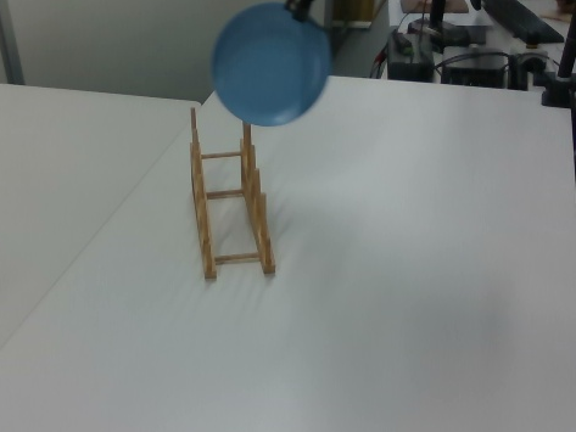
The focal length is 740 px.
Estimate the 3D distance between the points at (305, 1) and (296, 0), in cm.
5.0
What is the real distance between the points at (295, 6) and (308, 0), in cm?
4.8
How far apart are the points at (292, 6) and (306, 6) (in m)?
0.060
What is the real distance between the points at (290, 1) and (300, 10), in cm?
2.0
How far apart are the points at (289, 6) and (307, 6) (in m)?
0.063
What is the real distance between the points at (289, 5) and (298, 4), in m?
0.019
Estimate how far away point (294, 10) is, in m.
1.126
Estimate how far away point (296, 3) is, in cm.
112.2
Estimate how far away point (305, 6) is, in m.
1.175
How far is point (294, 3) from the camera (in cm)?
112.3
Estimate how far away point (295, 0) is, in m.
1.122
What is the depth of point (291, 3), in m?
1.124
